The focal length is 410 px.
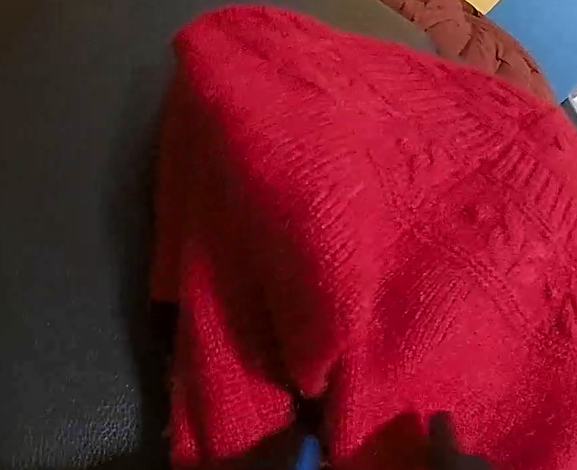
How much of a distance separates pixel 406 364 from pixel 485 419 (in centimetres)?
3.3

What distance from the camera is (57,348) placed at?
15.1cm

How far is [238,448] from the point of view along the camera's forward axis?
0.102 metres

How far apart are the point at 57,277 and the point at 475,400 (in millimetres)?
177

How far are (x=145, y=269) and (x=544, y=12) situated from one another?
113.2 centimetres

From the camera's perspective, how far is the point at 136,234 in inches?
7.59

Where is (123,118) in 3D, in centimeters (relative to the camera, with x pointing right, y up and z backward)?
(-10.0, 7.2, -22.3)

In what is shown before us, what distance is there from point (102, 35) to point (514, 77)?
683 mm

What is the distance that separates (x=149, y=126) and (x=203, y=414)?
176 millimetres

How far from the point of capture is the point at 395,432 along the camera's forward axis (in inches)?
3.85

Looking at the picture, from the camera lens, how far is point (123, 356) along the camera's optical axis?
162 mm

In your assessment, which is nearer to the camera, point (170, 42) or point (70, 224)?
point (70, 224)

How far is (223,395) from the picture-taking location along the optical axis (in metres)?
0.109

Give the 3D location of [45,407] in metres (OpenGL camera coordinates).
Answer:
(-0.105, -0.063, -0.136)

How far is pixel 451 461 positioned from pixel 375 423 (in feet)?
0.087

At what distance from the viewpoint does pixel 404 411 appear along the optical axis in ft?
0.330

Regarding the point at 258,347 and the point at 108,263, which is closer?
the point at 258,347

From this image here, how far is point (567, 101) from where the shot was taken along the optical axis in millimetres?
981

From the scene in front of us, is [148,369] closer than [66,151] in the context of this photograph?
Yes

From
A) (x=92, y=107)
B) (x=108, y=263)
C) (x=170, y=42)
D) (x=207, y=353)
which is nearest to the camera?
(x=207, y=353)

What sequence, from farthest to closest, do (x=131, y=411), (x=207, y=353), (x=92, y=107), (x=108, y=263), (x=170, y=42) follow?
1. (x=170, y=42)
2. (x=92, y=107)
3. (x=108, y=263)
4. (x=131, y=411)
5. (x=207, y=353)

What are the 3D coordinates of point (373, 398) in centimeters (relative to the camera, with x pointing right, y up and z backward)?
(2.2, -4.3, -10.1)

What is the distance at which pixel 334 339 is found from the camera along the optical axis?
0.102 meters
